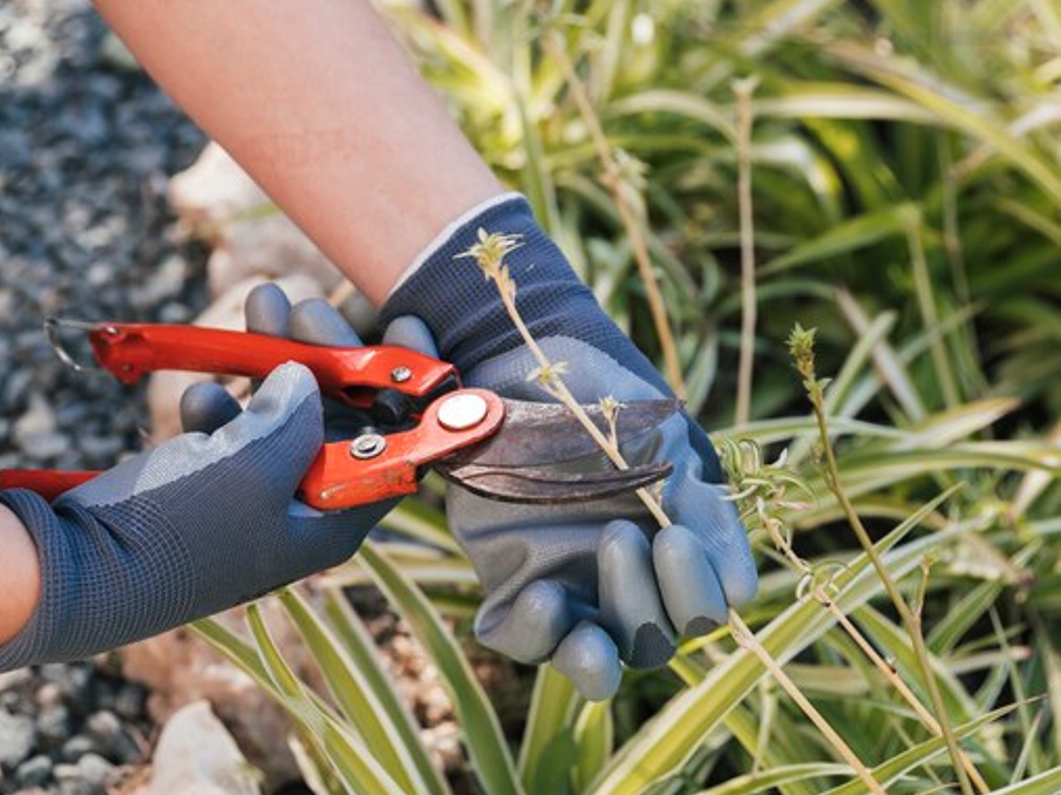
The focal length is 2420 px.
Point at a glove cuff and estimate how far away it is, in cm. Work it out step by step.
Location: (482, 304)
Edges: (413, 268), (668, 385)
Size in the image = sqrt((668 - 413)**2 + (385 - 268)**2) = 281 px
Actual size ~ 9.9 cm
Depth = focal length * actual size / size in the image = 2420 * 9.9 / 281 = 85.3 cm
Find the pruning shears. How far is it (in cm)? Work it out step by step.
Location: (392, 413)
Edges: (59, 356), (668, 469)
Size in the image = sqrt((668 - 59)**2 + (469 - 356)**2) = 619 px
Actual size ~ 20.6 cm
Depth = focal length * actual size / size in the image = 2420 * 20.6 / 619 = 80.5 cm
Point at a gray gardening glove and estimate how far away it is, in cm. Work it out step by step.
Location: (578, 547)
Edges: (473, 212), (653, 664)
Size in the image = sqrt((653 - 473)**2 + (664 - 212)**2) = 487 px
Actual size ~ 16.1 cm
Depth = focal length * actual size / size in the image = 2420 * 16.1 / 487 = 80.0 cm
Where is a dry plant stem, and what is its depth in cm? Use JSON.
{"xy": [660, 515], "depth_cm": 72.7}
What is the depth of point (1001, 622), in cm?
99.1
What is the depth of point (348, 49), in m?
0.859
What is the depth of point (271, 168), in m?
0.870
